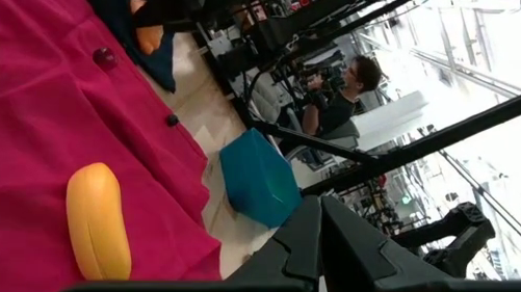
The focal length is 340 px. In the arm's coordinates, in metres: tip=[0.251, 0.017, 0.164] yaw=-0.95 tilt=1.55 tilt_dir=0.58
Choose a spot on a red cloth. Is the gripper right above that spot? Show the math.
Red cloth: at (57, 115)
Where the gripper would land: below the image
Offset right in the image ≈ -0.077 m
Offset up in the image ≈ 0.156 m
Image right, in the arm's axes = (cos(yaw), sin(yaw)) = (cos(-0.95), sin(-0.95)) = (0.582, -0.813)
Image up, in the arm's axes = (-sin(yaw), cos(yaw)) = (0.813, 0.582)
Move = offset right × image right + offset up × image up = -0.077 × (0.582, -0.813) + 0.156 × (0.813, 0.582) = (0.082, 0.153) m
Goal = tip + move = (0.251, 0.017) + (0.082, 0.153) = (0.333, 0.170) m
Length of the move = √(0.082² + 0.153²) = 0.174 m
Lined up (within 0.02 m)? 0.174 ≥ 0.02, so no
